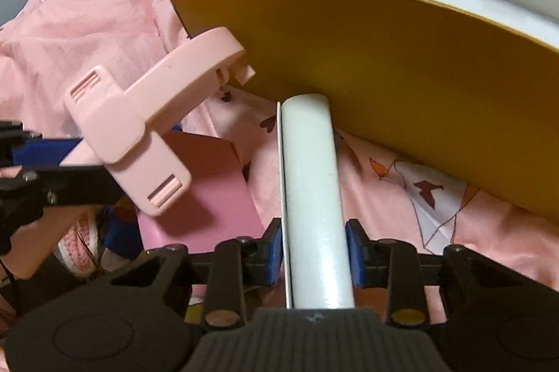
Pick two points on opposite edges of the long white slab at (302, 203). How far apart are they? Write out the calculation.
Actual span ~ 2.6 cm
Endpoints: (281, 205), (340, 200)
Span in the image = sqrt((340 - 281)**2 + (205 - 200)**2) = 59 px
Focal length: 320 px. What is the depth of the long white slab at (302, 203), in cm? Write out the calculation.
Depth = focal length * actual span / span in the image = 320 * 2.6 / 59 = 14.1 cm
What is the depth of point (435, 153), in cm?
17.0
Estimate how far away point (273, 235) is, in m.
0.115
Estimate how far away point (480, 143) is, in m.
0.140
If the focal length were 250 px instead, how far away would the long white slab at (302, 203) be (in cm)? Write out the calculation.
Depth = focal length * actual span / span in the image = 250 * 2.6 / 59 = 11.0 cm
